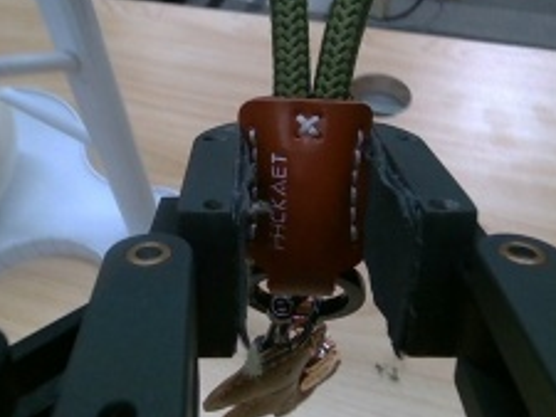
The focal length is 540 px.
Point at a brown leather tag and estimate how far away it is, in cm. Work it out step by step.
Location: (307, 134)
Opposite edges: (306, 99), (306, 294)
Size in pixels = 294 - 99 = 195 px
True size ≈ 3.5 cm
Distance = focal length * true size / size in pixels = 540 * 3.5 / 195 = 9.7 cm
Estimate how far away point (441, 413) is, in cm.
23.6
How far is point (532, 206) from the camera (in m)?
0.312
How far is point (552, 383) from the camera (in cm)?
5.1
